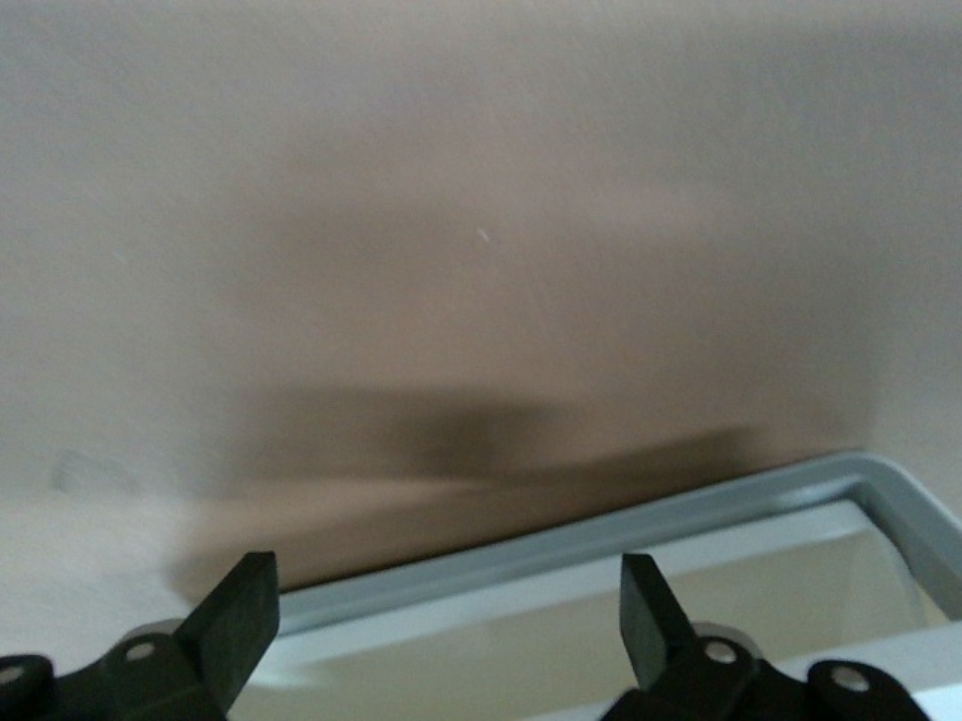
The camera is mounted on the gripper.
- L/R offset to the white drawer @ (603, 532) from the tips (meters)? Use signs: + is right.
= 0.052
